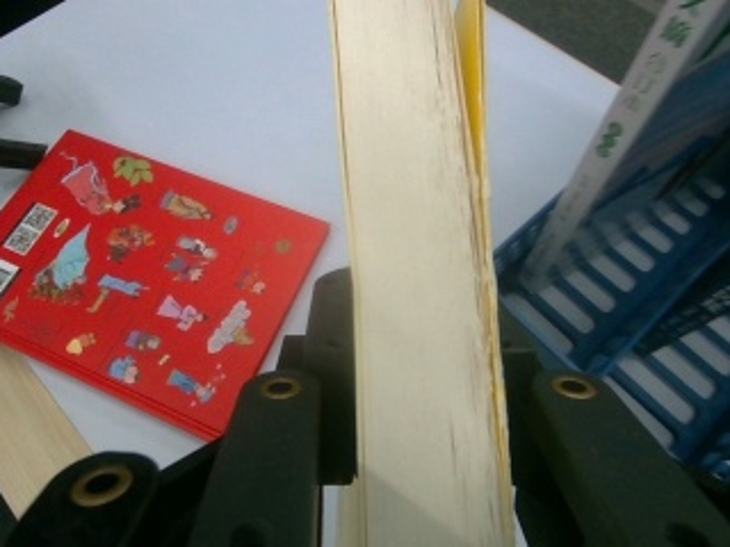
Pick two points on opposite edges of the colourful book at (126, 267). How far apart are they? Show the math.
True size ~ 17.1 cm
Endpoints: (75, 378), (173, 169)
Size in pixels = sqrt((173 - 75)**2 + (378 - 169)**2) = 231 px
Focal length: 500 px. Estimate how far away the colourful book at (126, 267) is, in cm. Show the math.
Distance = focal length * true size / size in pixels = 500 * 17.1 / 231 = 37.0 cm
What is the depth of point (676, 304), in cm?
28.8
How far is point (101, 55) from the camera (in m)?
0.465
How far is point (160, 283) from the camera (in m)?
0.357
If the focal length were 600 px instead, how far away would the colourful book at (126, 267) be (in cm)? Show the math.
Distance = focal length * true size / size in pixels = 600 * 17.1 / 231 = 44.4 cm
